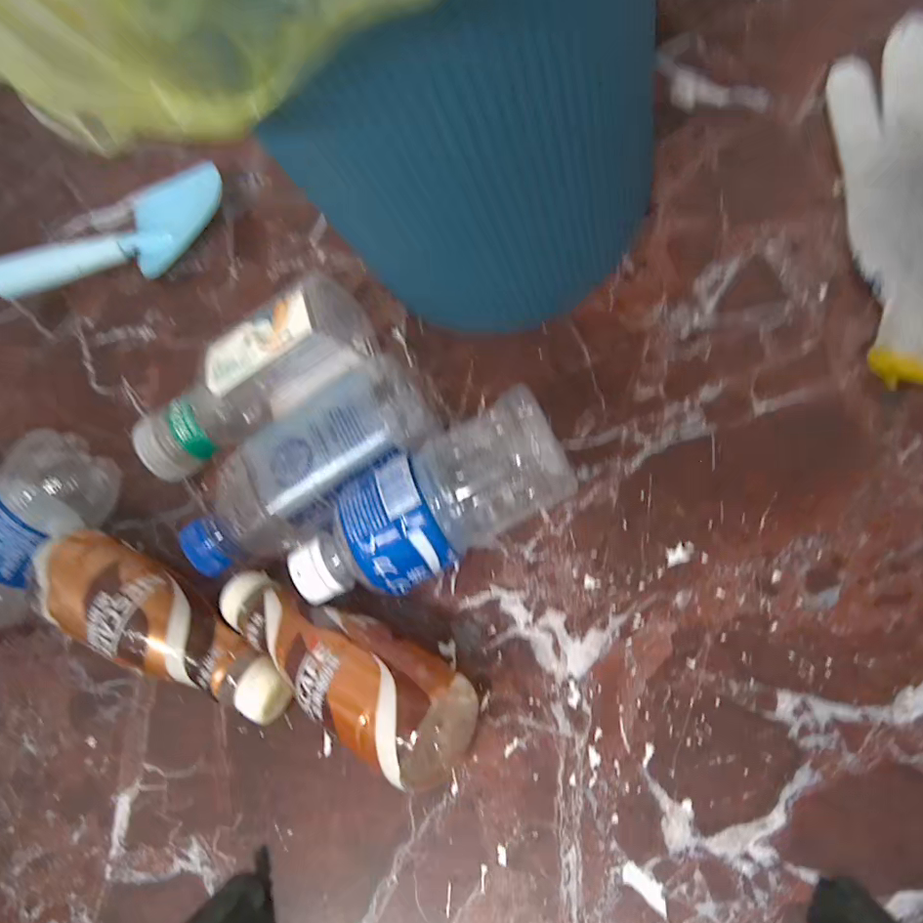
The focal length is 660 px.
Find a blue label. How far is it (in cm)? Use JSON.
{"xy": [390, 529], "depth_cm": 33.7}
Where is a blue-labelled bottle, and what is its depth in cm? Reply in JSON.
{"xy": [487, 477], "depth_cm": 33.2}
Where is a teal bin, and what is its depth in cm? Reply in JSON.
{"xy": [468, 135], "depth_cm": 26.8}
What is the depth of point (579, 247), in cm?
36.9
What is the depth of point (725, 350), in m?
0.38
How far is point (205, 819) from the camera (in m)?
0.39
